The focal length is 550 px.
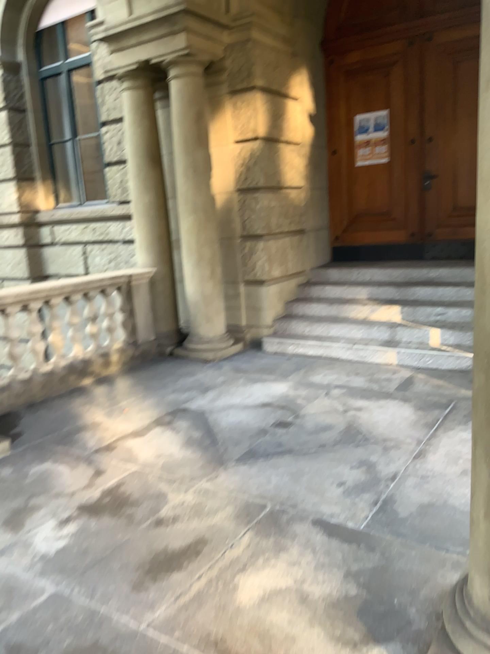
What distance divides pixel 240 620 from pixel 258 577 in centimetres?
26

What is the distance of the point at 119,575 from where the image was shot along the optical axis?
238 centimetres

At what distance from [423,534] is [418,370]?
258 centimetres

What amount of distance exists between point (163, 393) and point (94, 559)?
7.67 feet

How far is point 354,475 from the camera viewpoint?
311cm

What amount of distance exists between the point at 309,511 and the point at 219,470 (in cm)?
70

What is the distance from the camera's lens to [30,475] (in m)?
3.38

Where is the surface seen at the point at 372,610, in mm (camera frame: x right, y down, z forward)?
(486, 1097, 2062)

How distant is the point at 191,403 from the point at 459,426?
2.05 m

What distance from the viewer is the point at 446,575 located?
2213 mm

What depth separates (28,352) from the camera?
500cm

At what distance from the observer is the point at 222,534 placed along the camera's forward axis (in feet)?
8.61

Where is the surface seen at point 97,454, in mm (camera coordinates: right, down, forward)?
(-971, 891, 3609)

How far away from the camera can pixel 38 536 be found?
2.72 m

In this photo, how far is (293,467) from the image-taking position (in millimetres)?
3248

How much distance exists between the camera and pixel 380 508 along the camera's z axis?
2748mm

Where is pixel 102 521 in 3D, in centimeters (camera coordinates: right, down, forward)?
(-73, 104, 281)
